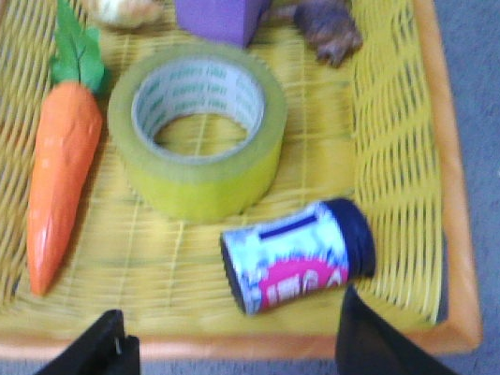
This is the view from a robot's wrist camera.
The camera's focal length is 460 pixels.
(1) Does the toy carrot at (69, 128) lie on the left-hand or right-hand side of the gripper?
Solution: Left.
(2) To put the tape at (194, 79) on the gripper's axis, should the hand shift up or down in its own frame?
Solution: Up.
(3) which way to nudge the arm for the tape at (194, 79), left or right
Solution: Left.
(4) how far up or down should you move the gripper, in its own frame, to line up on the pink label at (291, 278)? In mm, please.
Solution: Down by 46 mm.
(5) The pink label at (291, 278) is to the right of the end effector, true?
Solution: Yes.
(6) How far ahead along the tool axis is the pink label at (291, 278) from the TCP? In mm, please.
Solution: 116 mm.
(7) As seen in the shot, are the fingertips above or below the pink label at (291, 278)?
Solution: Below.
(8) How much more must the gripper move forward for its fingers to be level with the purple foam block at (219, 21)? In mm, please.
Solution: 276 mm.
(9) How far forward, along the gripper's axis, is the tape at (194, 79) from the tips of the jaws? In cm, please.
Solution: 23.2 cm.
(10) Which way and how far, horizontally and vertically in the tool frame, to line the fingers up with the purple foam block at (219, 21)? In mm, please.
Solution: Left by 10 mm, then up by 84 mm.
